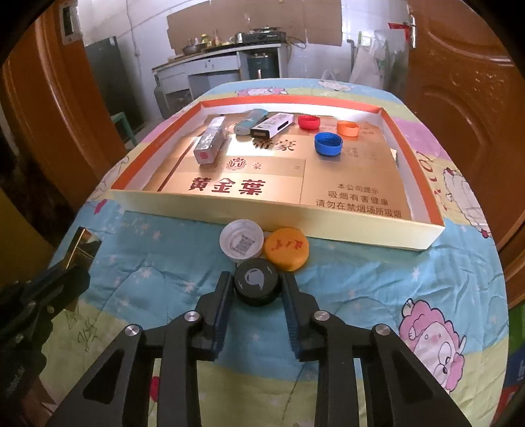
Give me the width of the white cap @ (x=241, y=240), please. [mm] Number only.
31

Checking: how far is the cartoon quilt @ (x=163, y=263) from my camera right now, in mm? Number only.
146

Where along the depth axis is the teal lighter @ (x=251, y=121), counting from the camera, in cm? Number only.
24.4

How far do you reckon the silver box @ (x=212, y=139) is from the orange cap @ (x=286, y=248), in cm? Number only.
15.0

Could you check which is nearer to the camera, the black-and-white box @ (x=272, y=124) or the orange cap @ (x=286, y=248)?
orange cap

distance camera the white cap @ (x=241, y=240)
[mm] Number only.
138

